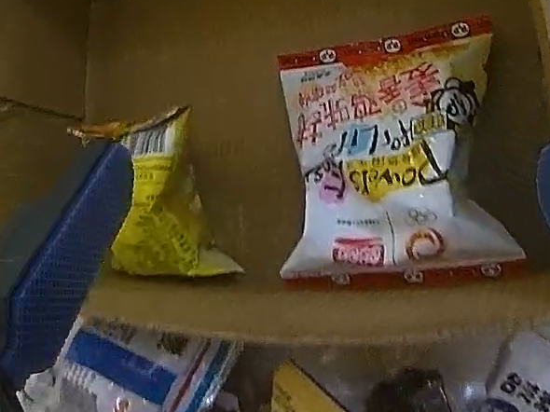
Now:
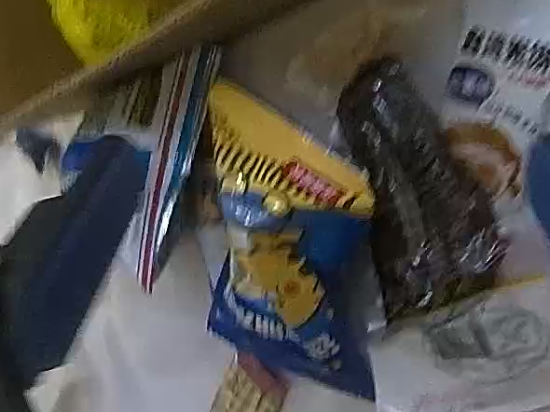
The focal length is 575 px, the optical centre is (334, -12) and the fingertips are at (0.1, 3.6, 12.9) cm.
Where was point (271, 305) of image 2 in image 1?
out of view
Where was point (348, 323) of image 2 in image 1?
out of view
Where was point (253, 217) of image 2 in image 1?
out of view
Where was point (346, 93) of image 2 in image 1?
[382, 387]
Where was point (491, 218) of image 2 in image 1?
out of view
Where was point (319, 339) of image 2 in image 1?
out of view
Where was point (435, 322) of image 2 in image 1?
out of view
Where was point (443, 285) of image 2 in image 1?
out of view
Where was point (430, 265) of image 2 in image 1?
out of view
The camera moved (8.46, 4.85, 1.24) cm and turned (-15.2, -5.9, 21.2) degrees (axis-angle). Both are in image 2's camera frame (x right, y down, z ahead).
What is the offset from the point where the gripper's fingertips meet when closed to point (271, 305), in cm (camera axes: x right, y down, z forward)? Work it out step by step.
In image 1: out of view, so can't triangulate
Depth by eye: about 17.4 cm
Right of the camera: about -2.1 cm
Down from the camera: about 10.8 cm
From the fingertips = (right, down, depth) - fingertips = (-2.1, 10.8, 17.4) - (0.1, 3.6, 12.9) = (-2.2, 7.2, 4.5) cm
Would the fingertips close on that exact spot? no
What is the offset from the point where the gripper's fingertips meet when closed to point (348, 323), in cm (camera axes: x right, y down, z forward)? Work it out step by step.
In image 1: out of view, so can't triangulate
Depth by eye: about 16.8 cm
Right of the camera: about 0.5 cm
Down from the camera: about 11.2 cm
From the fingertips = (right, down, depth) - fingertips = (0.5, 11.2, 16.8) - (0.1, 3.6, 12.9) = (0.4, 7.6, 3.9) cm
Would the fingertips close on that exact spot? no
